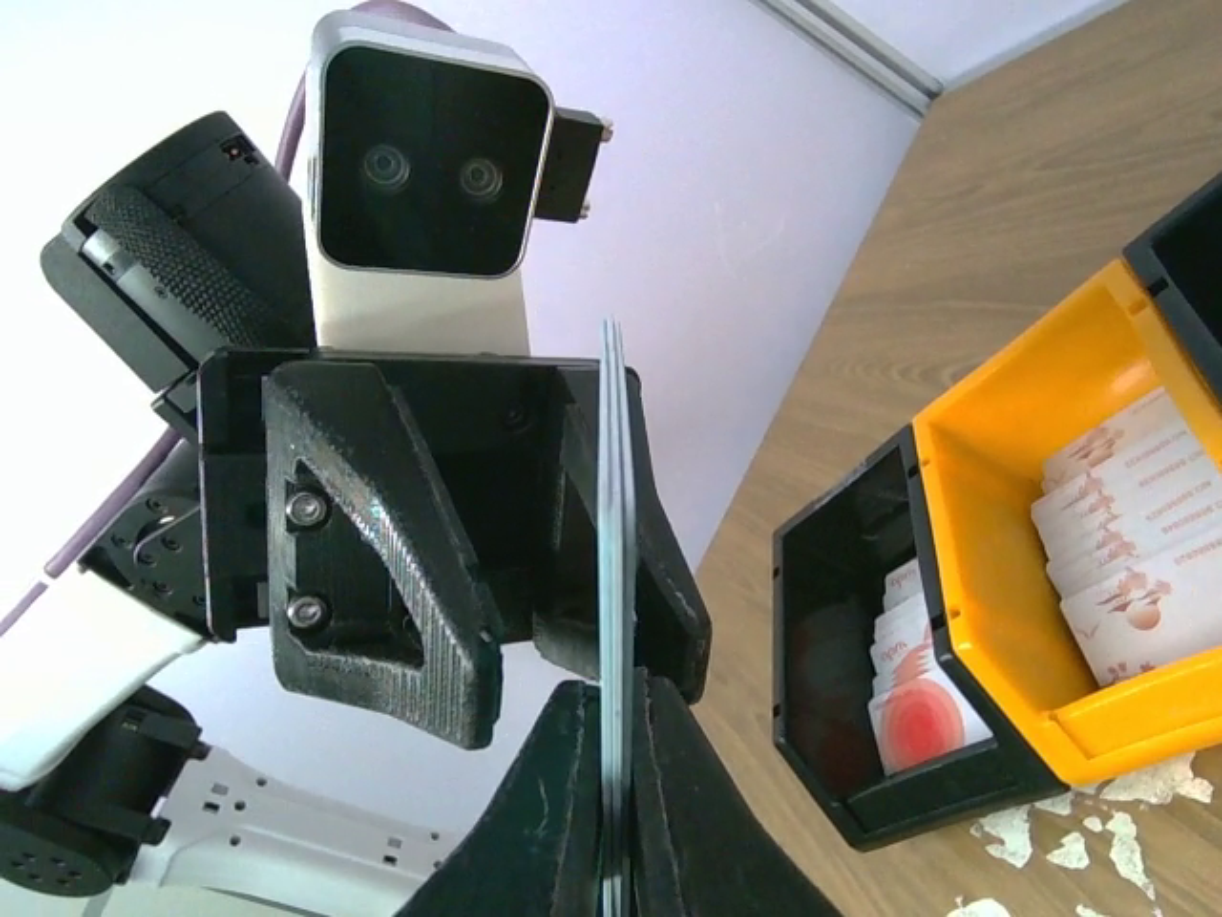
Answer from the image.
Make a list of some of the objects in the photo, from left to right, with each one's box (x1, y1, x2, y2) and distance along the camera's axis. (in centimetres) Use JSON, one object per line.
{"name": "black plastic bin", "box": [773, 426, 1067, 850], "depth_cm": 46.6}
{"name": "white printed packet", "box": [869, 667, 991, 776], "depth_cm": 38.1}
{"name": "white printed packet", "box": [871, 638, 938, 695], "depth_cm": 40.5}
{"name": "white printed packet", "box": [882, 558, 922, 611], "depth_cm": 45.6}
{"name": "yellow plastic bin", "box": [913, 260, 1222, 785], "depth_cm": 38.6}
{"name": "white printed packet", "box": [1031, 422, 1203, 537], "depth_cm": 33.0}
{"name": "white printed packet", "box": [1041, 449, 1222, 562], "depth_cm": 31.4}
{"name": "white printed packet", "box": [1043, 388, 1180, 493], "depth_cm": 34.2}
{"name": "white printed packet", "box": [1046, 493, 1222, 596], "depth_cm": 31.9}
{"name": "white printed packet", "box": [1062, 527, 1222, 686], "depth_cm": 29.9}

